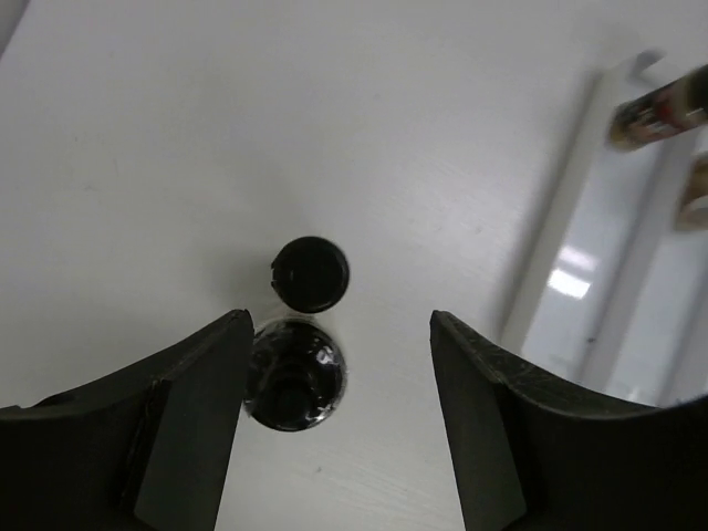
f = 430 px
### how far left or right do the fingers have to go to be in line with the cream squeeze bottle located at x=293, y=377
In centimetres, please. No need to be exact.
2 cm to the left.

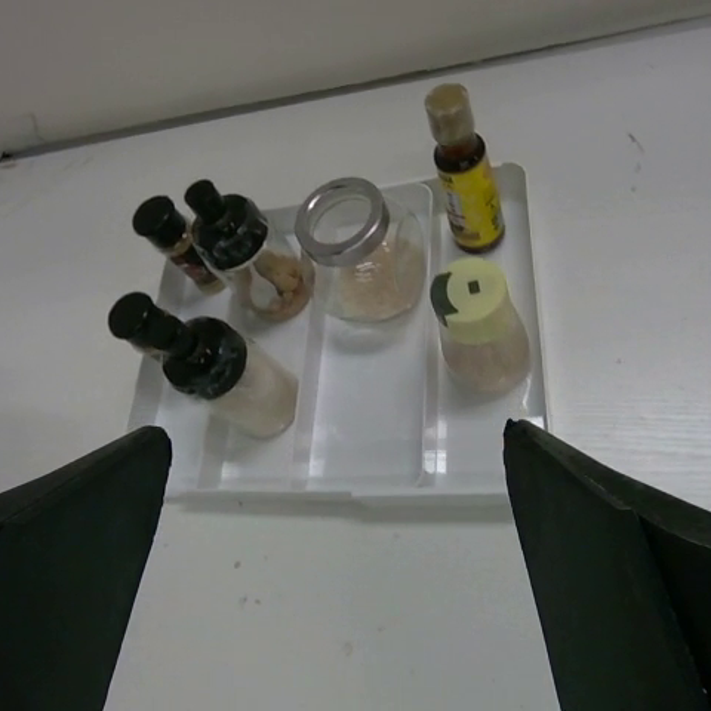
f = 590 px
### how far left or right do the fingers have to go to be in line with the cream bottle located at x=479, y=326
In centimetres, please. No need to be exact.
8 cm to the right.

